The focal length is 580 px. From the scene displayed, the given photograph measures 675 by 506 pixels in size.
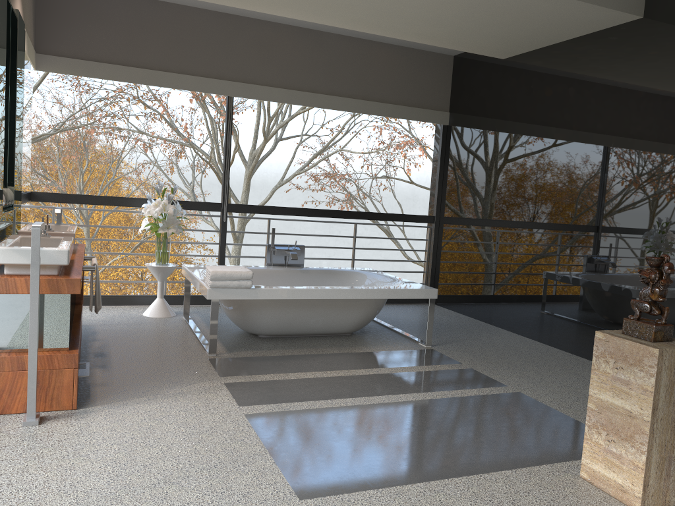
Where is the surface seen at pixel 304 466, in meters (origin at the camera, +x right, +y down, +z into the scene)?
(-0.15, 0.99, 2.65)

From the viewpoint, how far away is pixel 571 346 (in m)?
5.13

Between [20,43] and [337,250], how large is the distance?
501 centimetres

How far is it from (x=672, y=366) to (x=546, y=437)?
977mm

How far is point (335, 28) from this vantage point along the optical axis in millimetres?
6163

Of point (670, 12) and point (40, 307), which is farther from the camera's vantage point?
point (670, 12)

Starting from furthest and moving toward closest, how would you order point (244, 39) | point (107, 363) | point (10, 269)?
point (244, 39) → point (107, 363) → point (10, 269)

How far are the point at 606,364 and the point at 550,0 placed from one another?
2949 millimetres

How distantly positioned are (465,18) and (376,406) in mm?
3297

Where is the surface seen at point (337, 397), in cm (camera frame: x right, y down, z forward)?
(0, 92, 358)

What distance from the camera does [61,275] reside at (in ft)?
10.2

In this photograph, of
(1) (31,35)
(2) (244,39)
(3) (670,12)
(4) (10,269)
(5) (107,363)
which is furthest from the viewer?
(2) (244,39)

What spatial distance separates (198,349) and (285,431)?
1.64 meters

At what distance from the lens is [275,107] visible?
8086 millimetres

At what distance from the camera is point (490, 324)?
6.17m

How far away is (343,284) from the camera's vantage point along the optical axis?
5816 millimetres

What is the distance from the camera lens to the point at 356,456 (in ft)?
9.14

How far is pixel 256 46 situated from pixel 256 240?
2.62m

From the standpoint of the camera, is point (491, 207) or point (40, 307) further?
point (491, 207)

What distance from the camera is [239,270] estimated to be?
4342mm

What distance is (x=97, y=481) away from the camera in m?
2.39

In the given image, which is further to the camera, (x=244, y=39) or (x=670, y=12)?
(x=244, y=39)

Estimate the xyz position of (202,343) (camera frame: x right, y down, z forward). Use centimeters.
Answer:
(-105, 75, 455)
